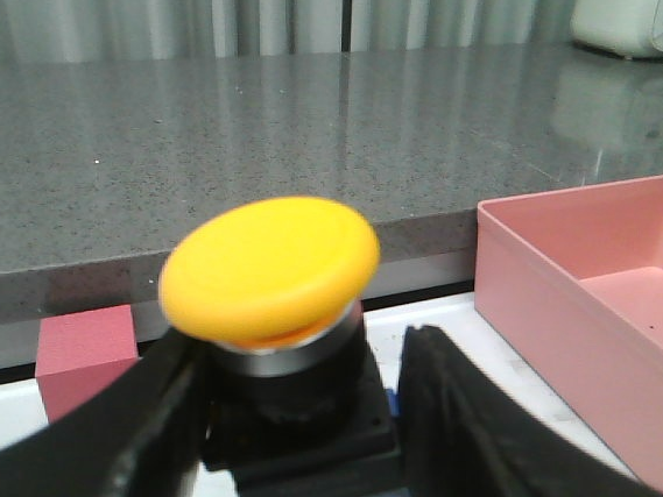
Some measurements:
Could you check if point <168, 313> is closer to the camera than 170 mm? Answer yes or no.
yes
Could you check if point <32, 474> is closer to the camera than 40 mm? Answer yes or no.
no
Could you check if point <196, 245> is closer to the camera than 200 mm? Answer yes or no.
yes
